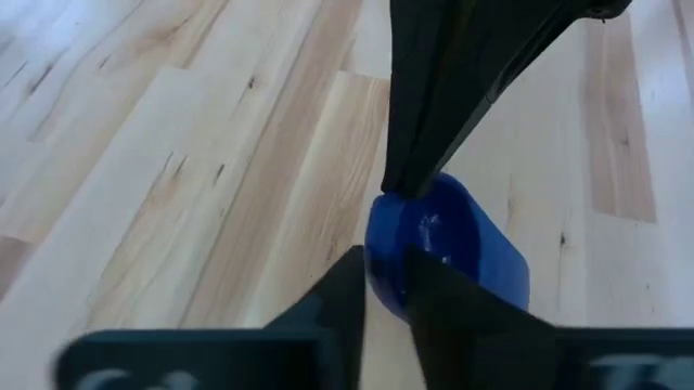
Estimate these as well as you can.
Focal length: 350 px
Say whether the point at [454, 221] is located less than 300 mm from the camera that shot this. Format: JSON
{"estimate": true}
How far off is the point at [454, 221] from the point at [60, 330] (millimeters)? Format: JSON
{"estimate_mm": 207}
Check the photo: how much farther is the point at [125, 130] than the point at [60, 330] (millimeters)? Format: JSON
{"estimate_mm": 61}
